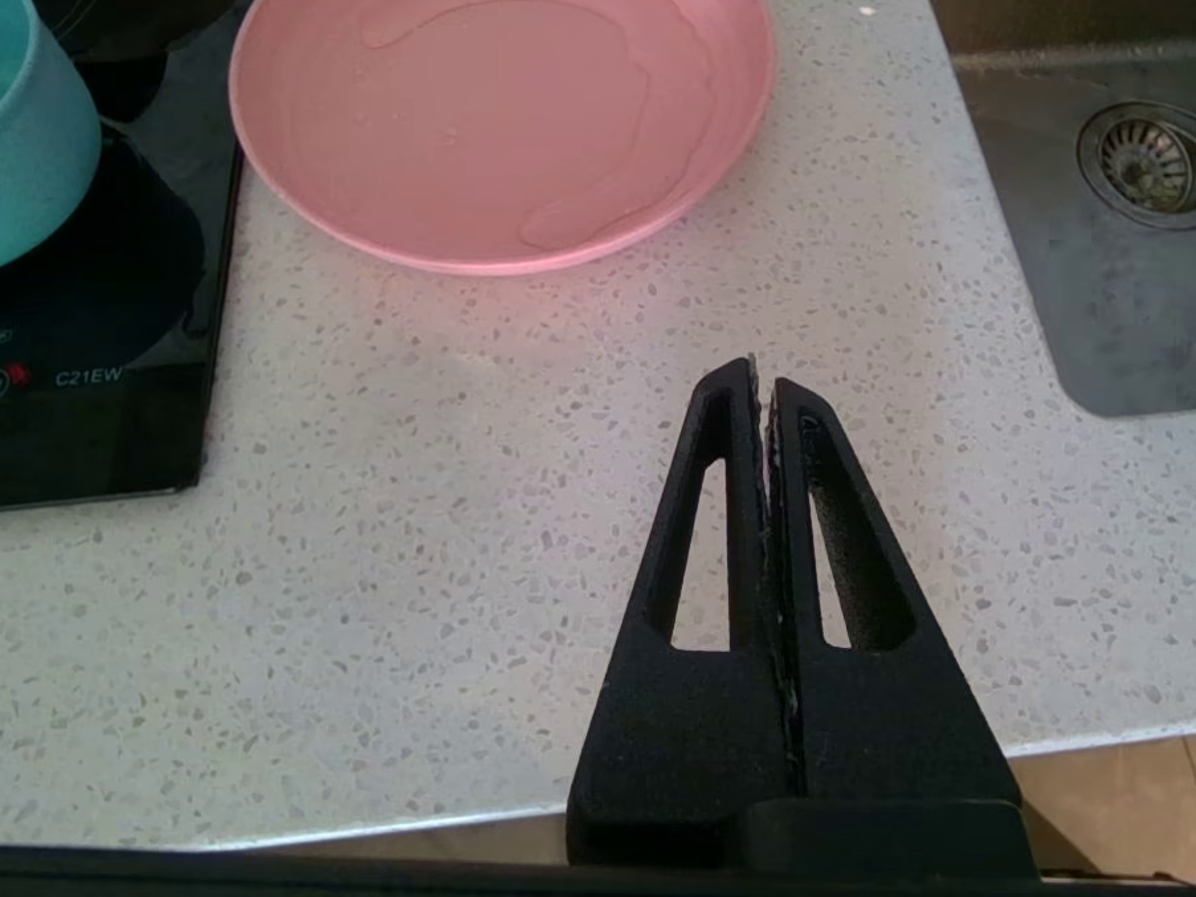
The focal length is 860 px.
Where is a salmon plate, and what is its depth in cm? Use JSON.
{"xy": [502, 96], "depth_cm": 35.2}
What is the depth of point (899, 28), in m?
0.379
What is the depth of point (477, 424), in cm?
29.4
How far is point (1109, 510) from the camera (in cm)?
28.4
